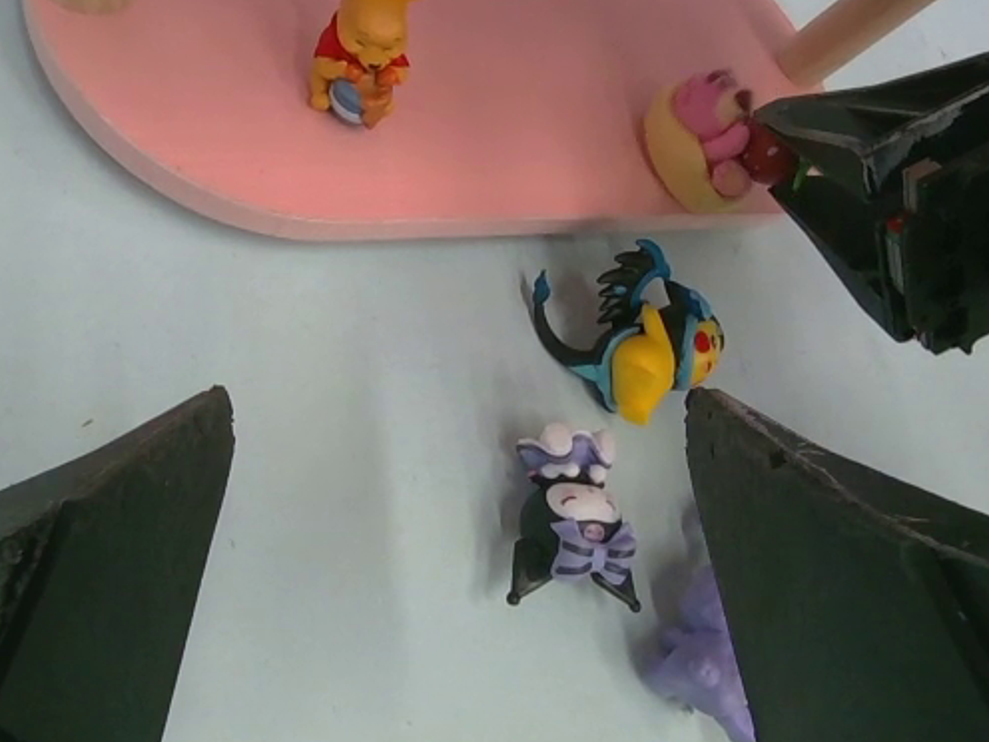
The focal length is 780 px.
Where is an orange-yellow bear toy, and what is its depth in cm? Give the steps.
Pixel: (361, 60)
Edge pixels: (322, 34), (407, 63)
Size in the image = √((407 - 322)² + (63 - 34)²) = 90 px
True size ≈ 2.9 cm
Distance = focal length · true size / size in the image = 780 · 2.9 / 90 = 25.1 cm
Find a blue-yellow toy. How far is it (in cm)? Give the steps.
Pixel: (653, 350)
Edge pixels: (573, 371), (673, 282)
Size in the image = √((673 - 573)² + (371 - 282)²) = 134 px
True size ≈ 5.3 cm
Distance = focal length · true size / size in the image = 780 · 5.3 / 134 = 30.9 cm
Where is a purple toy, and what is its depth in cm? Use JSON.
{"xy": [698, 673], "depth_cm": 26.2}
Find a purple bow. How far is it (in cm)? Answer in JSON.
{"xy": [579, 557], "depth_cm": 25.4}
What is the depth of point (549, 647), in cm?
27.2
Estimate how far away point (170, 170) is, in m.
0.239
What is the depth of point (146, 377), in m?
0.241
